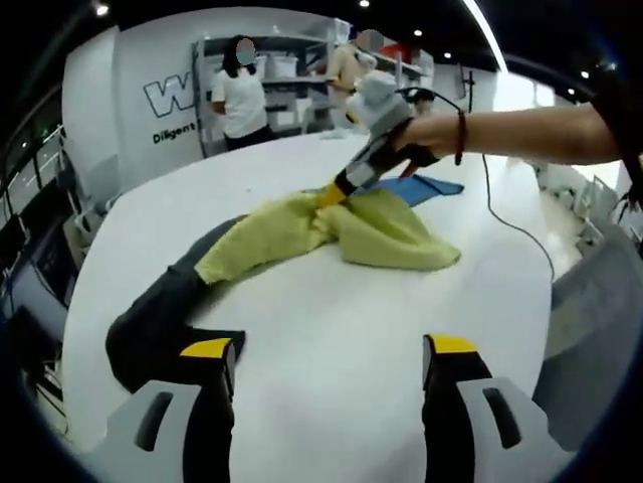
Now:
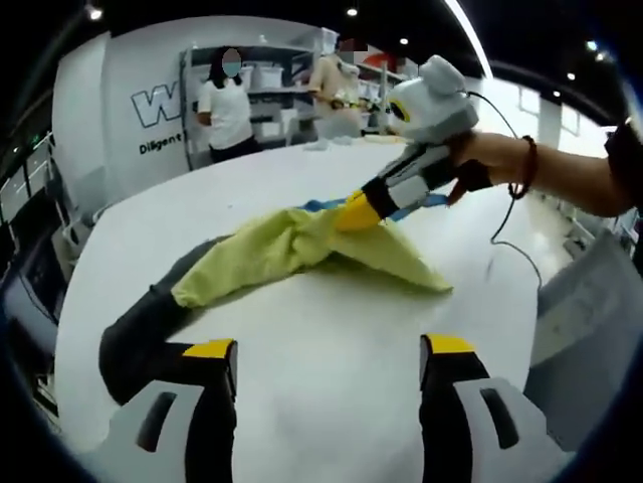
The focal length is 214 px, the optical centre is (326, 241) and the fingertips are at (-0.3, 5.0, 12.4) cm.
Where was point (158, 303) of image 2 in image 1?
[177, 281]
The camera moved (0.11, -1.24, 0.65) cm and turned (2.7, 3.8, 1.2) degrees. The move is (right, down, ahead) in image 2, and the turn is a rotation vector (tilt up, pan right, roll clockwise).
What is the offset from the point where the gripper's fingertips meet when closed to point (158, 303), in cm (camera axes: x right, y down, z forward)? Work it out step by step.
Match in image 1: (177, 281)
Lens distortion: too large to triangulate
Depth: about 19.9 cm
Right of the camera: about -21.2 cm
Down from the camera: about 7.8 cm
Offset = (right, down, depth) - fingertips = (-21.2, 7.8, 19.9) - (-0.3, 5.0, 12.4) = (-20.9, 2.8, 7.5) cm
Between the fingers? no
